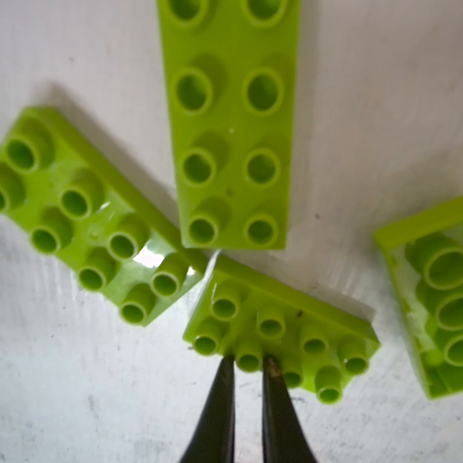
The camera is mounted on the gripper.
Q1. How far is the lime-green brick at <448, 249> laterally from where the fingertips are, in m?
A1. right by 0.057

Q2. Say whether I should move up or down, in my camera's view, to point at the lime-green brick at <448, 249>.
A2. up

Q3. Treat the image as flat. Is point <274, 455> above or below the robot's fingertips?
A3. below

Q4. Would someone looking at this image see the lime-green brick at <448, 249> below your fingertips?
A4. no

